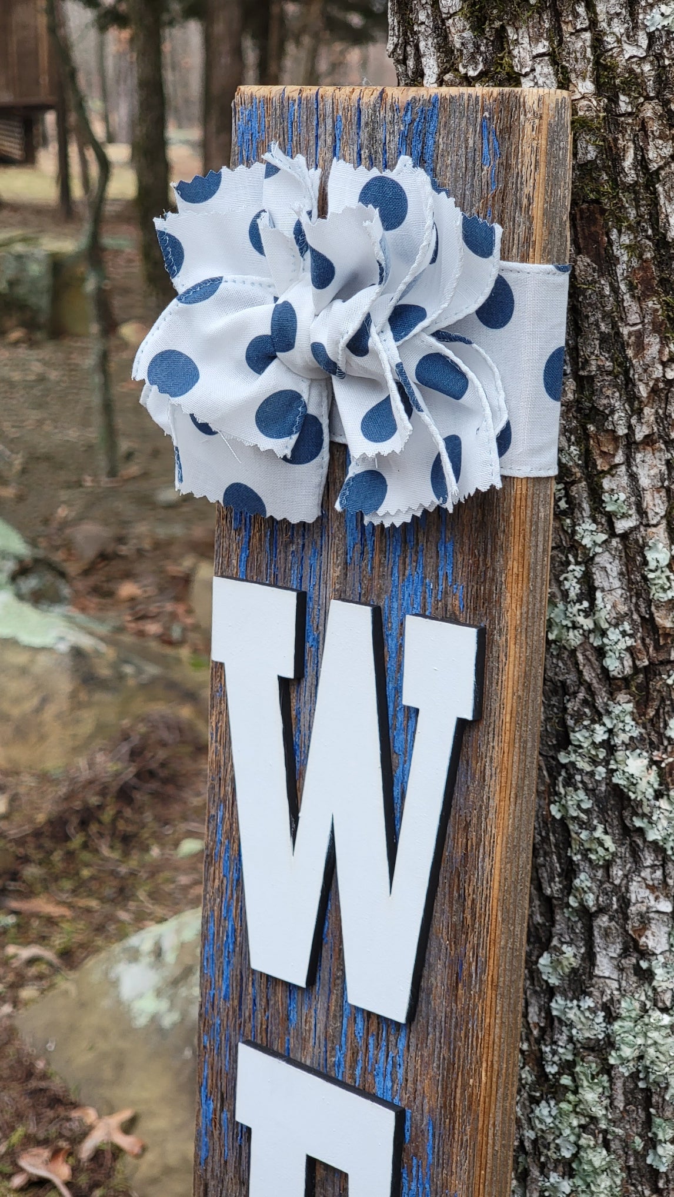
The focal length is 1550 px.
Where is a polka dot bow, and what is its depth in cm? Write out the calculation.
Position in the image: (350, 345)
Endpoints: (170, 306), (558, 388)
Span in pixels = sqrt((558 - 170)^2 + (388 - 306)^2) = 397 px
Actual span ≈ 14.5 cm
Depth = focal length * actual span / span in pixels = 1550 * 14.5 / 397 = 56.6 cm
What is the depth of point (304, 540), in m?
0.621
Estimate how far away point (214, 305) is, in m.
0.581
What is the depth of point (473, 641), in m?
0.574
